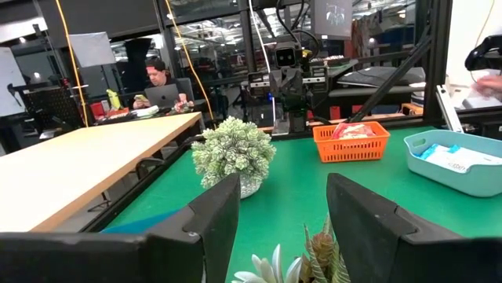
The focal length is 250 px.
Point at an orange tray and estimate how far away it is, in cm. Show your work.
Pixel: (339, 150)
Edge pixels: (316, 144), (387, 139)
Apparent size = √((387 - 316)² + (144 - 139)²) = 71 px
Actual size ≈ 14.3 cm
Depth = focal length · actual size / apparent size = 250 · 14.3 / 71 = 50.4 cm
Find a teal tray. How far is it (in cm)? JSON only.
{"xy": [478, 183], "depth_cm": 36.0}
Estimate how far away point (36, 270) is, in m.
0.038
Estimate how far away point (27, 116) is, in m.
2.194
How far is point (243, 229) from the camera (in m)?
0.387
